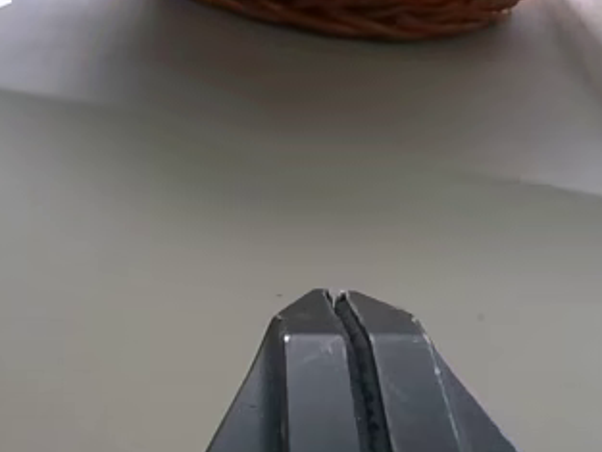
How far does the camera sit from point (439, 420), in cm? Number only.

6.8

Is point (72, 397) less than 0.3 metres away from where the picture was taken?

Yes

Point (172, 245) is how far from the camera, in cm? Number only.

19.2

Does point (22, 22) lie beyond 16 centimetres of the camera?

Yes

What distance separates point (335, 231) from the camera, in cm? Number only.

20.6

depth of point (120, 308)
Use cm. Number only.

17.0

